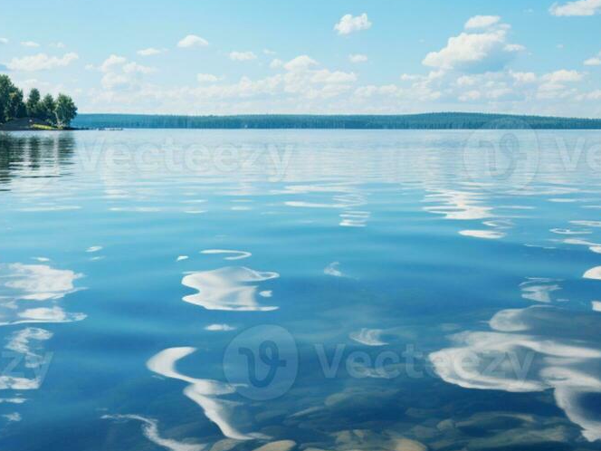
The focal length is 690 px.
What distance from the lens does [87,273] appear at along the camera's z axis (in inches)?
606

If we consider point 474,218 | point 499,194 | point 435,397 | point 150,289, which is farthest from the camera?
point 499,194

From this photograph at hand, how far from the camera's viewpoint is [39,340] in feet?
34.9

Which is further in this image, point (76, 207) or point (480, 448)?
point (76, 207)

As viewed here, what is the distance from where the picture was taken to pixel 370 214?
83.7 feet

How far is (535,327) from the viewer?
1117cm

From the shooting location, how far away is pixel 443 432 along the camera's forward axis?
752cm

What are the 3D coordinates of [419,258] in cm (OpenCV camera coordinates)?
(295, 80, 1701)

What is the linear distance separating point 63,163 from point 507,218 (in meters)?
46.2

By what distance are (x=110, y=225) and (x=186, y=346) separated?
43.4 feet

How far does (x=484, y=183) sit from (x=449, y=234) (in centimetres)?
1984

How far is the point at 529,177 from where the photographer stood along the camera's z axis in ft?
143

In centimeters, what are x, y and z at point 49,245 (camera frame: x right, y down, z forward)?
(-667, 52, 1872)

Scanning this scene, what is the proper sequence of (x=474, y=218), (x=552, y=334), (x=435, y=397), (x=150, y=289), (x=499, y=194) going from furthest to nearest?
(x=499, y=194), (x=474, y=218), (x=150, y=289), (x=552, y=334), (x=435, y=397)

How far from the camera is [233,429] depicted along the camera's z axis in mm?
7637

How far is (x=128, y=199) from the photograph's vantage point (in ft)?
100

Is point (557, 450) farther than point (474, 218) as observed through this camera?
No

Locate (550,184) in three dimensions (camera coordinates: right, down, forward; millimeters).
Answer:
(14174, -2344, 38535)

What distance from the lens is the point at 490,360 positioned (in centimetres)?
968

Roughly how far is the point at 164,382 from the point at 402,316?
462 cm

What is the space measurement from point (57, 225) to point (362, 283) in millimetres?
12339

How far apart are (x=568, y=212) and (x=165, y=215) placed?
49.2ft

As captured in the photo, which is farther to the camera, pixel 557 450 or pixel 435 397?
pixel 435 397
